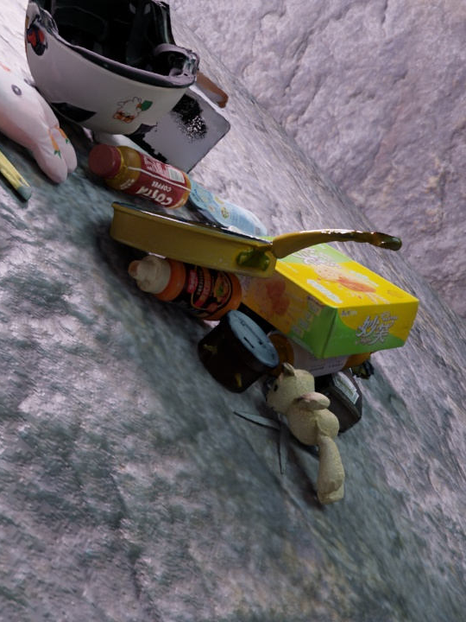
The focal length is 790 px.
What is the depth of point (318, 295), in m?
0.962
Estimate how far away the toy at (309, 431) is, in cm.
84.9
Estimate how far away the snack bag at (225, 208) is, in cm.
129.4
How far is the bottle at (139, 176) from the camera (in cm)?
104.3
